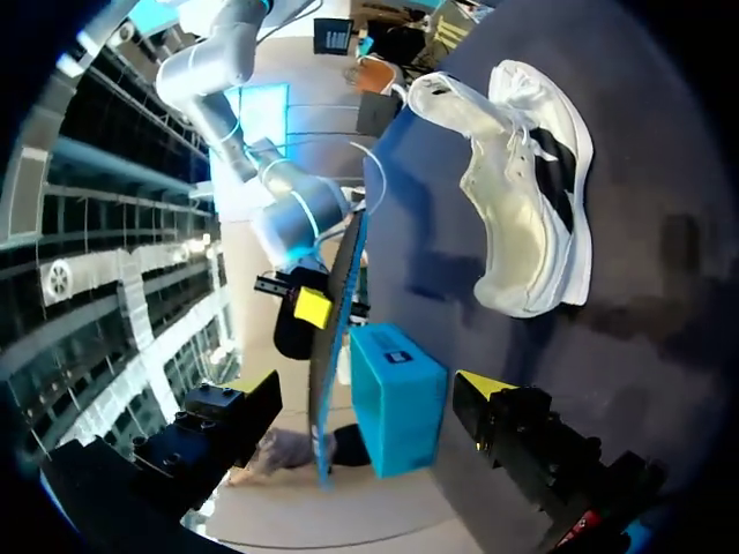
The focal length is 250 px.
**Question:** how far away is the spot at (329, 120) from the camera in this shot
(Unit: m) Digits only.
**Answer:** 1.80

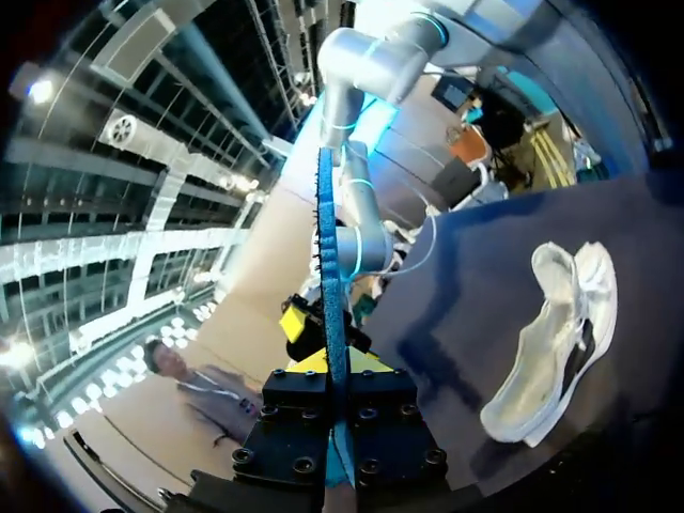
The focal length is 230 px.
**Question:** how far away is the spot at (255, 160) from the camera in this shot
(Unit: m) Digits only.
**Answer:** 5.61

